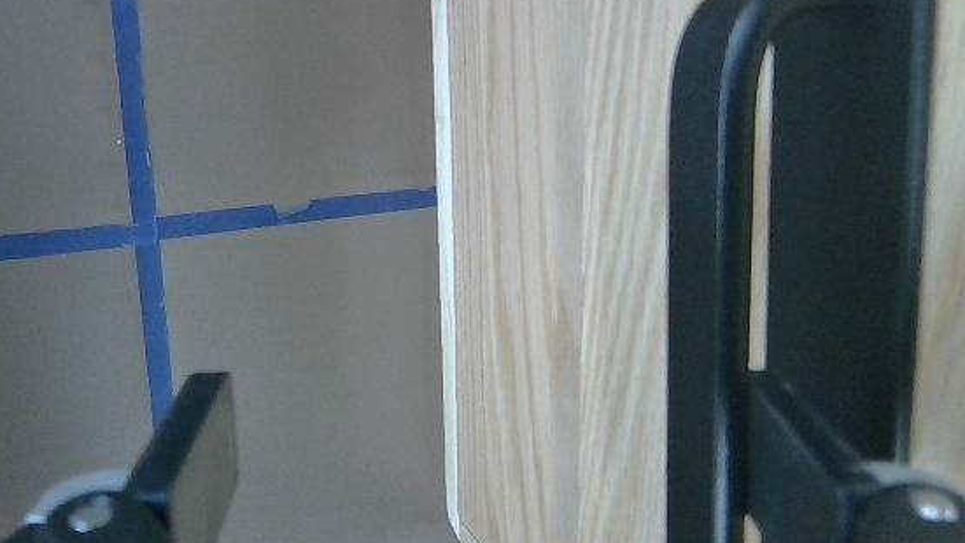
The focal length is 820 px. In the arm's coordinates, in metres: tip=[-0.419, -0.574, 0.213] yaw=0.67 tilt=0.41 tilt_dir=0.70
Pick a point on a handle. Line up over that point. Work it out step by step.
Handle: at (703, 302)
Spot straight below the gripper: (256, 201)
Offset right in the picture ≈ 0.026 m
Offset up in the picture ≈ 0.024 m, after correcting for the viewing angle (in raw pixels, the point is below the landing spot)
Picture right, in the arm's axes = (cos(yaw), sin(yaw)) = (cos(0.67), sin(0.67)) = (0.784, 0.621)
Picture up, in the arm's axes = (-sin(yaw), cos(yaw)) = (-0.621, 0.784)
Move = offset right × picture right + offset up × picture up = 0.026 × (0.784, 0.621) + 0.024 × (-0.621, 0.784) = (0.005, 0.035) m
Target = tip + move = (-0.419, -0.574) + (0.005, 0.035) = (-0.414, -0.539) m
Length of the move = √(0.005² + 0.035²) = 0.035 m
Lined up before moving (within 0.02 m)? 0.035 ≥ 0.02, so no
